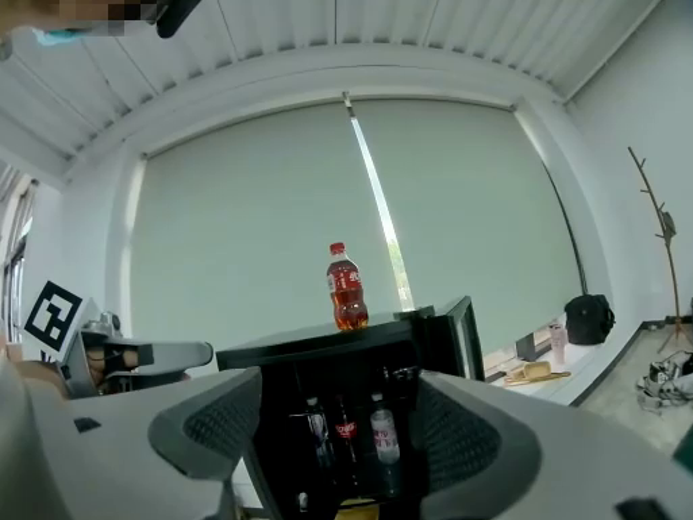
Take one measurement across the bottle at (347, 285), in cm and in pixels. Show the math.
Real size ≈ 5.7 cm
Edge pixels: (330, 289), (362, 282)
Size in pixels = √((362 - 330)² + (289 - 282)²) = 33 px
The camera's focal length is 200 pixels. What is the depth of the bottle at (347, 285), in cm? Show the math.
Depth = focal length · real size / size in pixels = 200 · 5.7 / 33 = 34.5 cm
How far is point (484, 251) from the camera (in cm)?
112.1
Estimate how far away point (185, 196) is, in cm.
117.1
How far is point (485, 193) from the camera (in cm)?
120.4
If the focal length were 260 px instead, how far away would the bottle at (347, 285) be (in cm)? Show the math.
Depth = focal length · real size / size in pixels = 260 · 5.7 / 33 = 44.9 cm
